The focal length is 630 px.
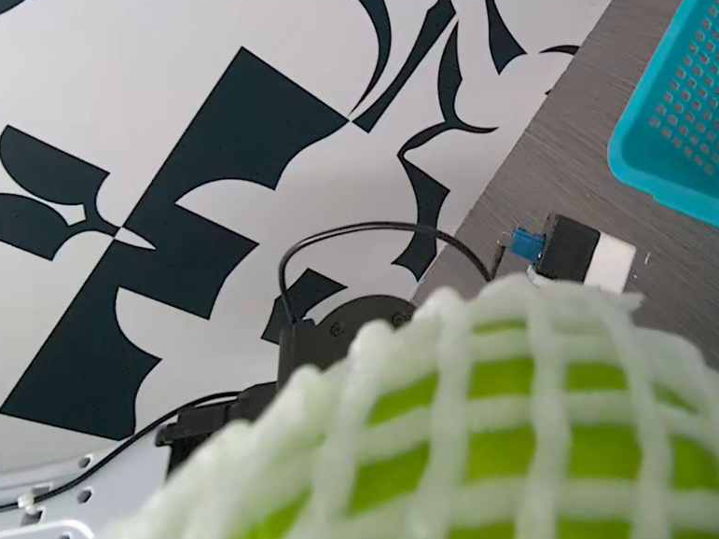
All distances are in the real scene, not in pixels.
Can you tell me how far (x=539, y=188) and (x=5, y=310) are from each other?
1.735 feet

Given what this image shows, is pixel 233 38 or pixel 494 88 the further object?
pixel 494 88

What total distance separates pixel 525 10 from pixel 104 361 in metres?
0.58

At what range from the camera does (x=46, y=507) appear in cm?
35.9

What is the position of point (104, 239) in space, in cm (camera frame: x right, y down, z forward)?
(-23.5, -3.4, 68.6)

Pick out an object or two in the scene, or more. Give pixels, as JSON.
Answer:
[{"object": "white foam net", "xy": [468, 533]}]

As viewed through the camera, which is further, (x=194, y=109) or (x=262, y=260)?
(x=262, y=260)

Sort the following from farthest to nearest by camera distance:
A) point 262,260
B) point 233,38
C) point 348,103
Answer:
point 262,260
point 348,103
point 233,38

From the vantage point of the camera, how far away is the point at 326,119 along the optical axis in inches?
27.00

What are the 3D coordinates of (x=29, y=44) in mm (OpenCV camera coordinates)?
(-265, -180, 582)

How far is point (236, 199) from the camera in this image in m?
0.70

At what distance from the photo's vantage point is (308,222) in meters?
0.74

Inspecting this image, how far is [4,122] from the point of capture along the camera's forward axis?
609mm

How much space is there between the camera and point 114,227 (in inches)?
26.87

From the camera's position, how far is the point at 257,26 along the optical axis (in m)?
0.62

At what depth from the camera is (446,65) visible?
689mm

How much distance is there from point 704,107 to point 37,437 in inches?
28.55

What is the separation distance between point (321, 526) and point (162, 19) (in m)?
0.61
